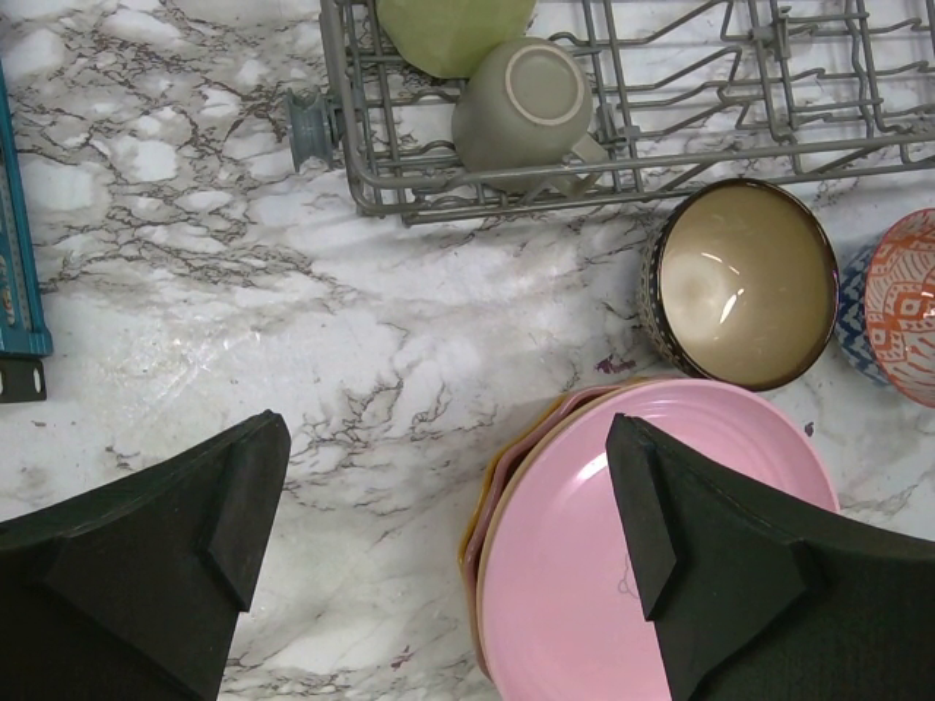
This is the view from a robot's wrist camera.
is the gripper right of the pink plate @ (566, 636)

no

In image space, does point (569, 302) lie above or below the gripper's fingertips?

above

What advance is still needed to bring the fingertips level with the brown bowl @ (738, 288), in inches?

~6.8 in

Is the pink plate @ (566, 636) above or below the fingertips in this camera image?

below

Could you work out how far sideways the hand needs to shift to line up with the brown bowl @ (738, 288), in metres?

right: 0.169 m

